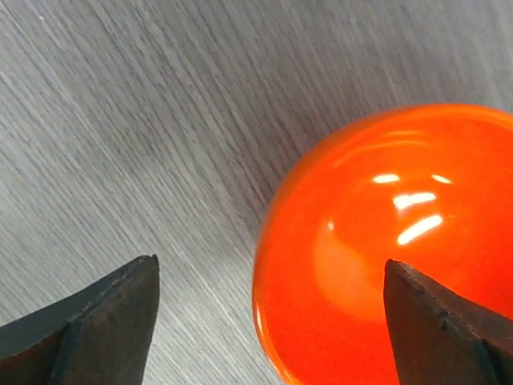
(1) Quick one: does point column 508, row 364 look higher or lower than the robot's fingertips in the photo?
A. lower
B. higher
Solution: A
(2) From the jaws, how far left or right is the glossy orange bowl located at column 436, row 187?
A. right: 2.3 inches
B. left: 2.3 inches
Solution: A
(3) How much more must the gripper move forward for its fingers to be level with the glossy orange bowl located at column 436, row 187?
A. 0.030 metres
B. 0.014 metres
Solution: A
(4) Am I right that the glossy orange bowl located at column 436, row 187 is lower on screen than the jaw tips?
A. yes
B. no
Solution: B
